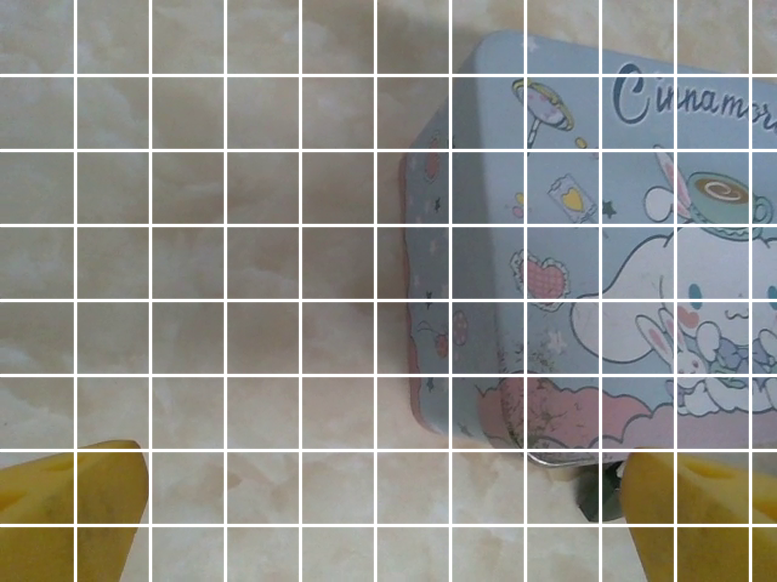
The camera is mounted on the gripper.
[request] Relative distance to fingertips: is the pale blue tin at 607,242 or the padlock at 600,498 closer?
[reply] the pale blue tin
